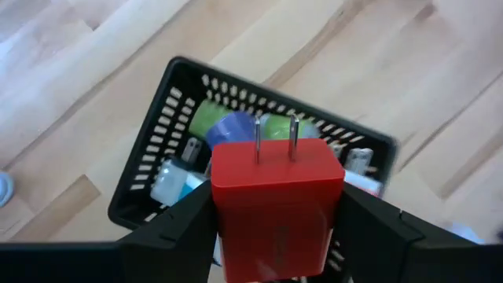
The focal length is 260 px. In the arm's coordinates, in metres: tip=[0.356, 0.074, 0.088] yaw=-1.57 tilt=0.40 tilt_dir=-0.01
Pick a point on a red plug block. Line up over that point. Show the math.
Red plug block: at (270, 196)
Spot straight below the gripper: (277, 188)
Gap right in the image ≈ -0.005 m
Gap up in the image ≈ 0.001 m
Image right, in the arm's axes = (cos(yaw), sin(yaw)) = (cos(-1.57), sin(-1.57)) = (0.001, -1.000)
Image up, in the arm's axes = (-sin(yaw), cos(yaw)) = (1.000, 0.001)
Move = gap right · image right + gap up · image up = -0.005 · (0.001, -1.000) + 0.001 · (1.000, 0.001) = (0.001, 0.005) m
Target = tip + move = (0.356, 0.074) + (0.001, 0.005) = (0.357, 0.079) m
Length of the move = √(0.001² + 0.005²) = 0.005 m
Already lined up (within 0.02 m)? 0.005 < 0.02, so yes
